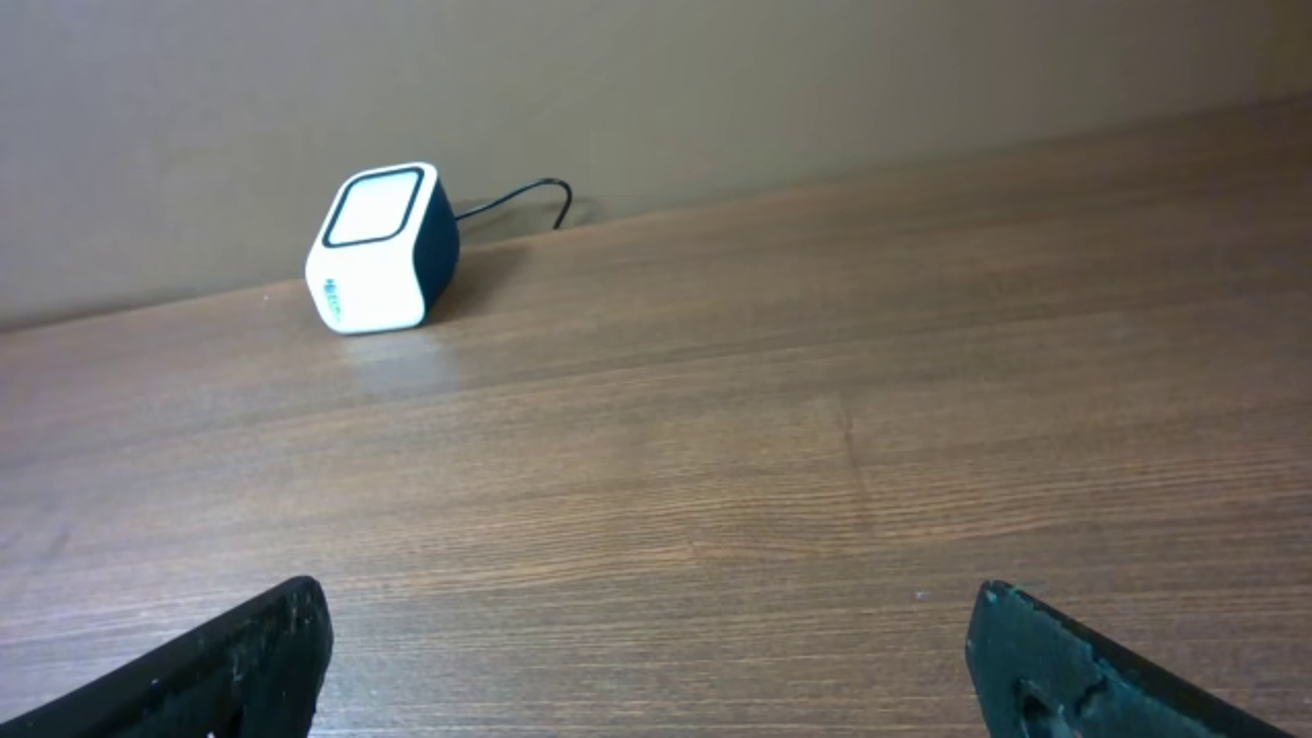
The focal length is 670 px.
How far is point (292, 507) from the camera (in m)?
0.358
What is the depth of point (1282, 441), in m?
0.269
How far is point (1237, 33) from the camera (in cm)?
50.8
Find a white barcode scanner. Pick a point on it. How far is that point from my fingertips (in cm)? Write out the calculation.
Where the fingertips would meet: pixel (648, 611), depth ~ 9.5 cm
White barcode scanner: pixel (384, 253), depth ~ 47.5 cm
Ahead = object depth - fingertip depth = 47.5 - 9.5 = 38.0 cm
Right of the fingertips ~ -19.0 cm
Down from the fingertips ~ -11.6 cm
Distance = sqrt(ahead**2 + right**2 + down**2) = sqrt(38.0**2 + (-19.0)**2 + (-11.6)**2) = 44.0 cm
